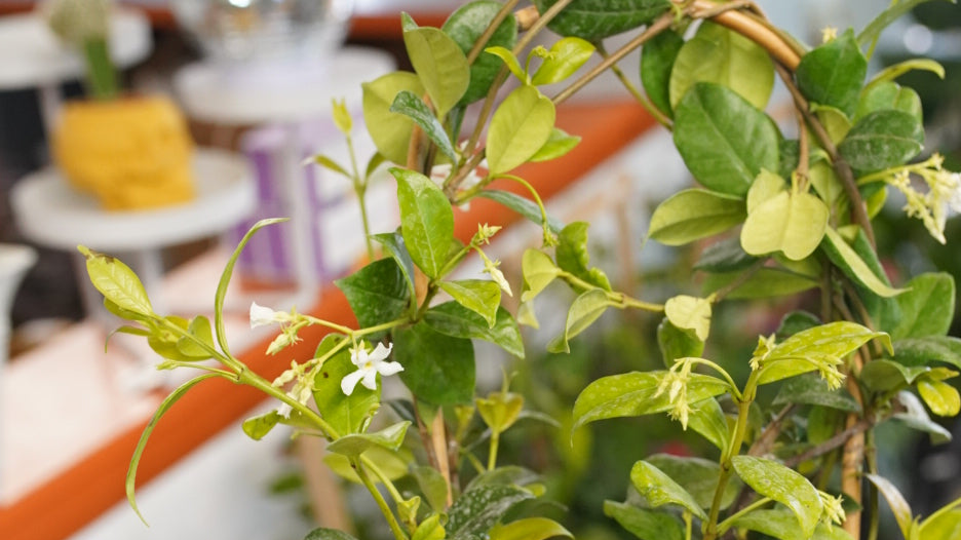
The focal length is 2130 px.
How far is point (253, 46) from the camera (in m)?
2.031
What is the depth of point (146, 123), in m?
1.812
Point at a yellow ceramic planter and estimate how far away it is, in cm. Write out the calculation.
Location: (125, 150)
Endpoints: (53, 128), (190, 171)
Apparent span = √((190 − 53)² + (171 − 128)²) = 144 px
True span ≈ 12.2 cm
Distance = focal length × true span ÷ apparent span = 2130 × 12.2 ÷ 144 = 180.5 cm
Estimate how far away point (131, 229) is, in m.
1.781
